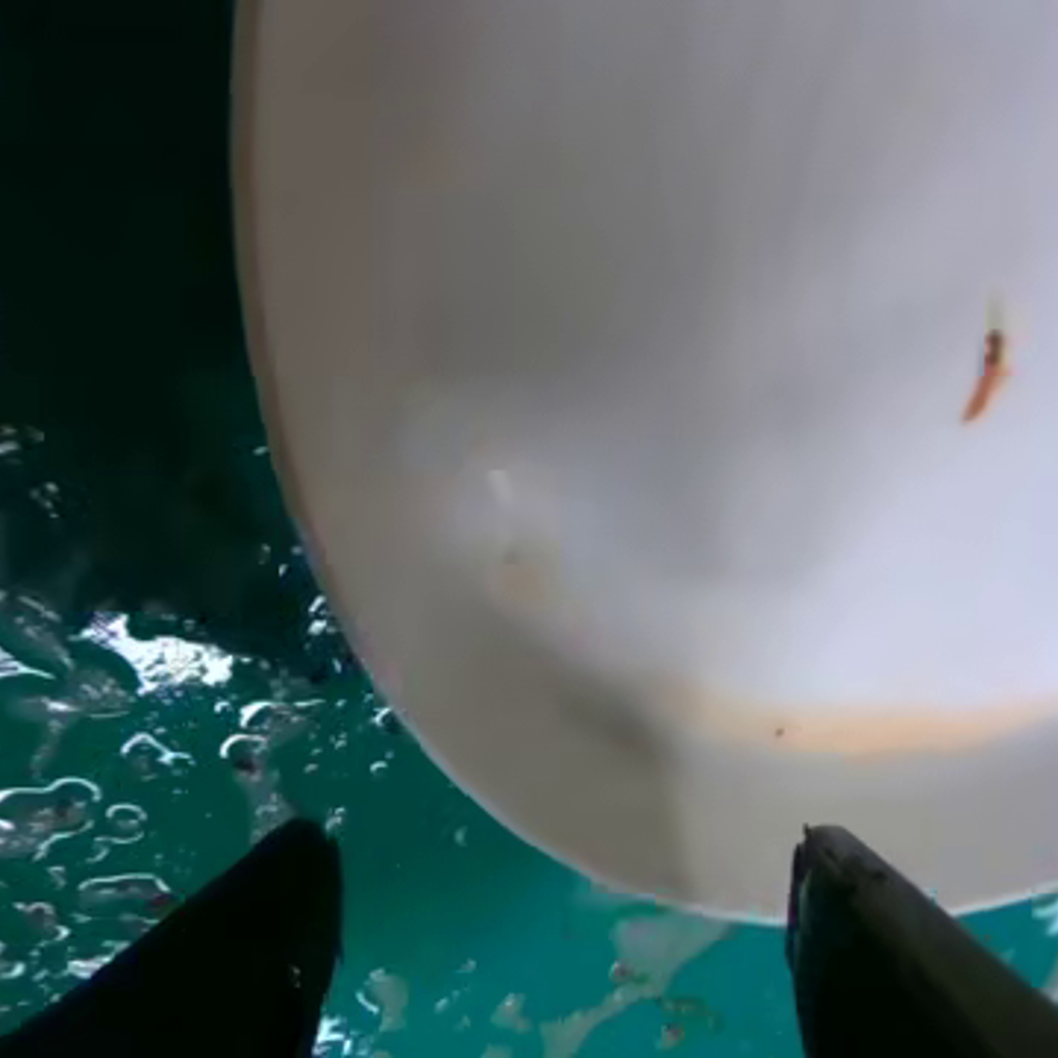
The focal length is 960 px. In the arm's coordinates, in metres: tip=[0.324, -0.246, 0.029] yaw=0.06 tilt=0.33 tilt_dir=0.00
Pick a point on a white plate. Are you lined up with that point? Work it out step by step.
White plate: at (747, 601)
Spot straight below the gripper: (505, 750)
Gap right in the picture ≈ 0.036 m
Gap up in the picture ≈ 0.009 m
Picture right, in the arm's axes = (cos(yaw), sin(yaw)) = (cos(0.06), sin(0.06)) = (0.998, 0.060)
Picture up, in the arm's axes = (-sin(yaw), cos(yaw)) = (-0.060, 0.998)
Move = gap right · picture right + gap up · picture up = 0.036 · (0.998, 0.060) + 0.009 · (-0.060, 0.998) = (0.035, 0.011) m
New position = tip + move = (0.324, -0.246) + (0.035, 0.011) = (0.359, -0.235) m
Length of the move = √(0.035² + 0.011²) = 0.037 m
Lined up (within 0.02 m)? 0.037 ≥ 0.02, so no
